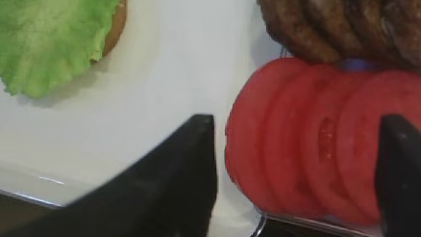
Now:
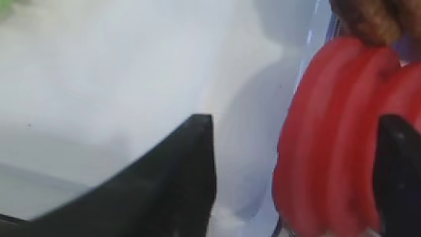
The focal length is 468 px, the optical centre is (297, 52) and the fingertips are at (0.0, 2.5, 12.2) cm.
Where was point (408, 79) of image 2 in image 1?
[338, 85]
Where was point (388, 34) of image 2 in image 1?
[324, 53]
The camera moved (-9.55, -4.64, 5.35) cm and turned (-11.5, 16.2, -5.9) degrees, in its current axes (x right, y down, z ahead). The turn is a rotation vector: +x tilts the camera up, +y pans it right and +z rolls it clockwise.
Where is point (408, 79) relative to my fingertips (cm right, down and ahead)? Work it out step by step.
Match in image 1: (338, 85)
Lens distortion: small
With the camera's turn undone = (338, 85) rotated by (11.5, -16.2, 5.9) degrees = (205, -13)
Disparity in x = 205 − 408 = -203 px
Pixels from centre = 205 − 297 = -92 px
Depth = (focal length × move right − pixels from centre × move ahead) / disparity = (468 × (-9.55) − (-92) × 5.35) / (-203) = (-4469.4 − (-492.2)) / (-203) = -3977.2 / (-203) = 19.6 cm
Right of the camera = (x − centre x) × depth / focal length = (408 − 297) × 19.6 / 468 = 4.6 cm
Down from the camera = (y − centre y) × depth / focal length = (79 − 52) × 19.6 / 468 = 1.1 cm
Offset = (right, down, depth) − fingertips = (4.6, 1.1, 19.6) − (0.0, 2.5, 12.2) = (4.6, -1.4, 7.4) cm
Would closing now pinch that exact spot? no
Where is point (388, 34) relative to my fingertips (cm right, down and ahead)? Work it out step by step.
Match in image 1: (324, 53)
Lens distortion: small
With the camera's turn undone = (324, 53) rotated by (11.5, -16.2, 5.9) degrees = (194, -48)
Disparity in x = 194 − 388 = -194 px
Pixels from centre = 194 − 297 = -103 px
Depth = (focal length × move right − pixels from centre × move ahead) / disparity = (468 × (-9.55) − (-103) × 5.35) / (-194) = (-4469.4 − (-551.05)) / (-194) = -3918.35 / (-194) = 20.2 cm
Right of the camera = (x − centre x) × depth / focal length = (388 − 297) × 20.2 / 468 = 3.9 cm
Down from the camera = (y − centre y) × depth / focal length = (34 − 52) × 20.2 / 468 = -0.8 cm
Offset = (right, down, depth) − fingertips = (3.9, -0.8, 20.2) − (0.0, 2.5, 12.2) = (3.9, -3.3, 8.0) cm
Would closing now pinch that exact spot? no
